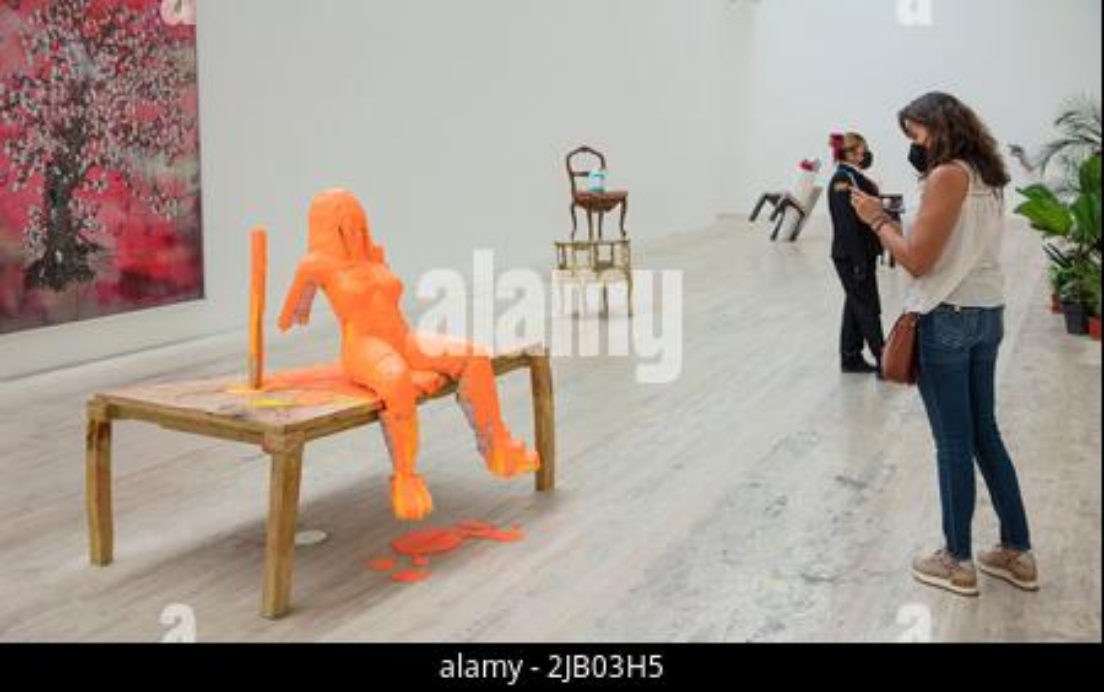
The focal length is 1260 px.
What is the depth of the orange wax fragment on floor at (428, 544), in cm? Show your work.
Opposite edges: (391, 544), (464, 540)
Real size ≈ 23.3 cm
Size in the image = √((464 - 391)² + (544 - 540)²) = 73 px
Distance from the camera = focal length × real size / size in the image = 1260 × 23.3 / 73 = 402.2 cm
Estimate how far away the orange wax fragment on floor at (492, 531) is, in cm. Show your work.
Opposite edges: (462, 528), (522, 535)
Real size ≈ 19.8 cm
Size in the image = √((522 - 462)² + (535 - 528)²) = 60 px
Distance from the camera = focal length × real size / size in the image = 1260 × 19.8 / 60 = 415.8 cm
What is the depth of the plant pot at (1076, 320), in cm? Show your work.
Opposite edges: (1074, 302), (1074, 335)
Real size ≈ 20.8 cm
Size in the image = 335 - 302 = 33 px
Distance from the camera = focal length × real size / size in the image = 1260 × 20.8 / 33 = 794.2 cm
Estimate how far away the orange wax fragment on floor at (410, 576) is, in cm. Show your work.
Opposite edges: (391, 576), (429, 574)
Real size ≈ 11.2 cm
Size in the image = √((429 - 391)² + (576 - 574)²) = 38 px
Distance from the camera = focal length × real size / size in the image = 1260 × 11.2 / 38 = 371.4 cm
